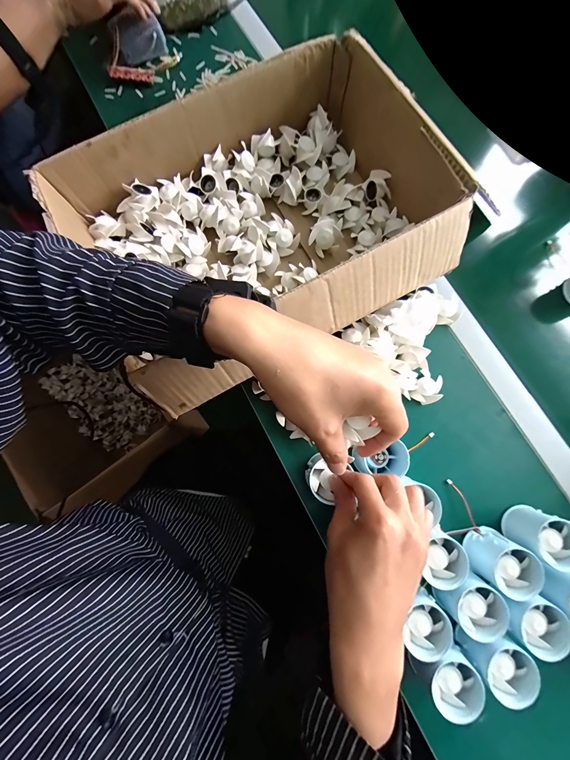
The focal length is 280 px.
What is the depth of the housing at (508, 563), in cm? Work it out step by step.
Edges: (466, 534), (540, 591)
Physical size ≈ 10.5 cm
Apparent size = √((540 − 466)² + (591 − 534)²) = 93 px
Distance from the camera = focal length × physical size ÷ apparent size = 280 × 10.5 ÷ 93 = 31.6 cm
